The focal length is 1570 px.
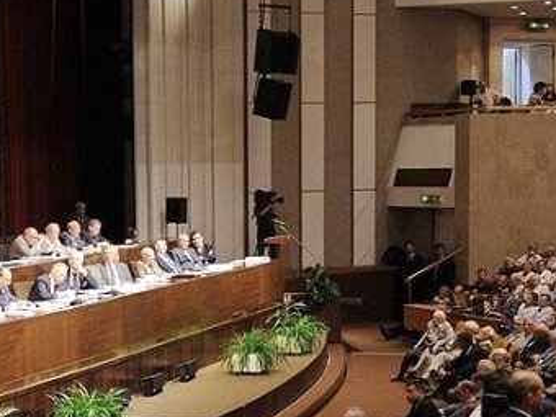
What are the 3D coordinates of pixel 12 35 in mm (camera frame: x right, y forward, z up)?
(-3436, 20313, 2248)

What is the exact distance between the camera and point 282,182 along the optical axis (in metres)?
24.1

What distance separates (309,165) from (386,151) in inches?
55.0

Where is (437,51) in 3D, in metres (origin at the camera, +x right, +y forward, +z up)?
(2.52, 25.75, 2.49)

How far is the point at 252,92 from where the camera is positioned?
76.3 feet

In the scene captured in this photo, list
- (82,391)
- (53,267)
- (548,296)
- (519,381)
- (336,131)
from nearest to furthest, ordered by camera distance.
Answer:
(519,381), (82,391), (53,267), (548,296), (336,131)

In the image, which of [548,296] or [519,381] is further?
[548,296]

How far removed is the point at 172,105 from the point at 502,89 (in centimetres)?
824

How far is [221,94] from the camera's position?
22.8m

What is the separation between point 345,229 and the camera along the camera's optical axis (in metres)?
24.7

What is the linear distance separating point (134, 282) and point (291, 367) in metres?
1.76

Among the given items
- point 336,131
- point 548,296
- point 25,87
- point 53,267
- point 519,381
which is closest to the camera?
point 519,381

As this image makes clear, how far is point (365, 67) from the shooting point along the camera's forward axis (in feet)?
81.5

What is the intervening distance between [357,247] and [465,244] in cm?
190

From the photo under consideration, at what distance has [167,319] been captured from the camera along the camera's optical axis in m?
14.9

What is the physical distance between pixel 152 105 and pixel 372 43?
15.4 feet

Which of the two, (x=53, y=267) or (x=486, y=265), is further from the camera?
(x=486, y=265)

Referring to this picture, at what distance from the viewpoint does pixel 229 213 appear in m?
22.8

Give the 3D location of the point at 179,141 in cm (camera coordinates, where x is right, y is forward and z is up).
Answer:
(-138, 2201, 94)

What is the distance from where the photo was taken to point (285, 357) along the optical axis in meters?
16.1

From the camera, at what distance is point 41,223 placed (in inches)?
831

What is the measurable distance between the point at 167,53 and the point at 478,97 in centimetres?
535

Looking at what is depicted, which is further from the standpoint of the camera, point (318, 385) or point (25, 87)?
point (25, 87)
